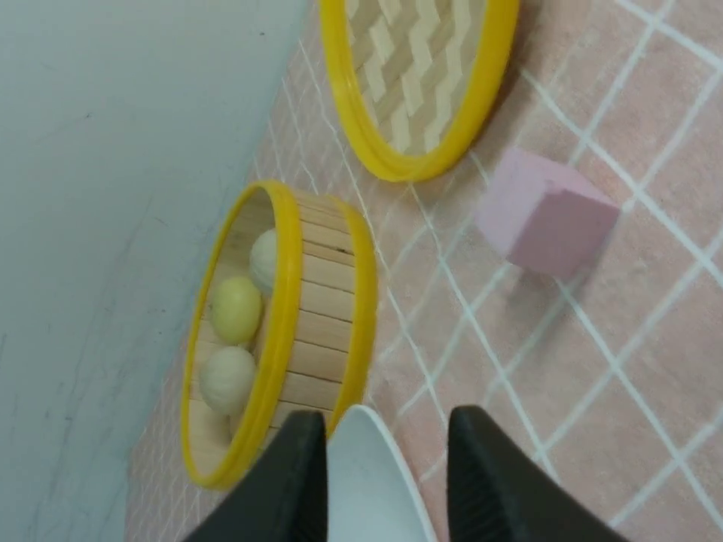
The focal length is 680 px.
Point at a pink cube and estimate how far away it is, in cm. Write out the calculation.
Position in the image: (547, 215)
Edges: (487, 189), (599, 245)
Span in pixels = sqrt((599 - 487)^2 + (245 - 189)^2) = 125 px
Real span ≈ 4.8 cm
Distance = focal length * real span / span in pixels = 680 * 4.8 / 125 = 26.1 cm
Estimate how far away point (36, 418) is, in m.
0.967
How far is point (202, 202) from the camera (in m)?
0.855
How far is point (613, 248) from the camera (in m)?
0.256
